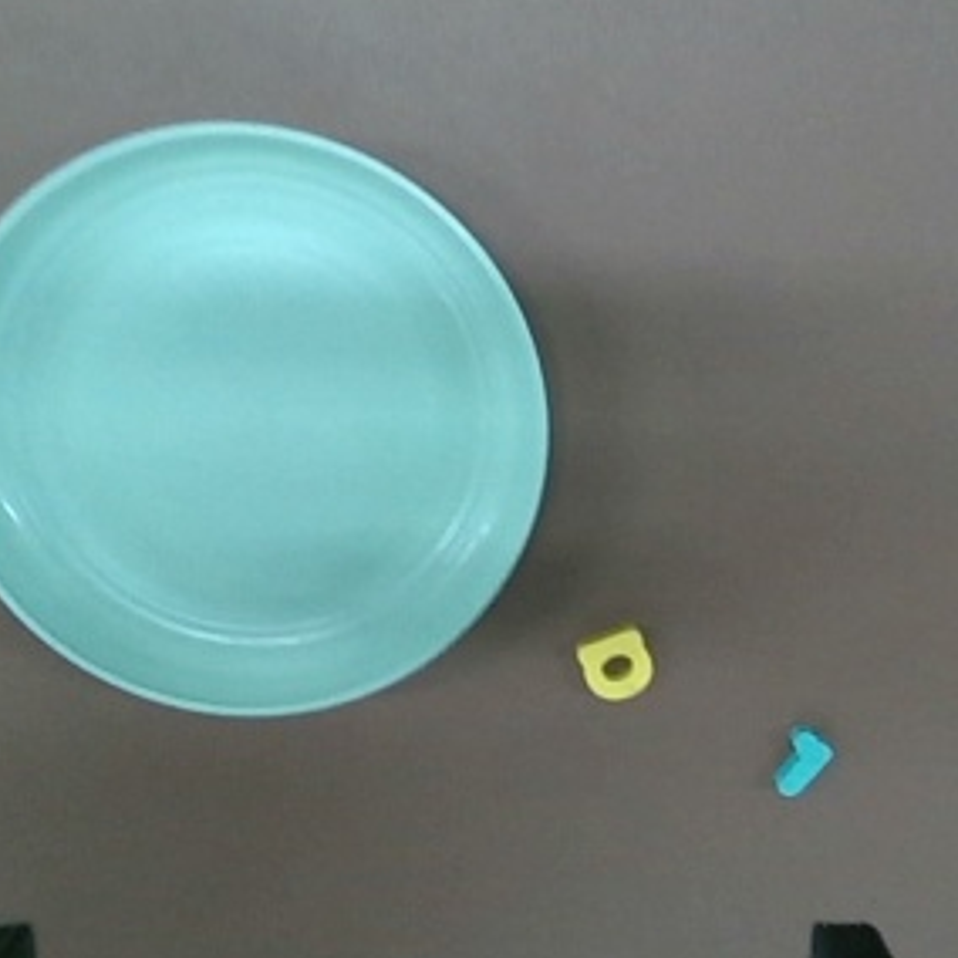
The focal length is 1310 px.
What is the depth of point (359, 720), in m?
0.480
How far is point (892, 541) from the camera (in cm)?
47.1
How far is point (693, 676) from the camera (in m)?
0.482
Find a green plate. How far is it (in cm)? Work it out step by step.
Position in the image: (241, 426)
Opposite edges: (239, 126), (239, 713)
Size in the image = 713 - 126 = 587 px
Real size ~ 19.6 cm
Distance = focal length * real size / size in the image = 1310 * 19.6 / 587 = 43.7 cm
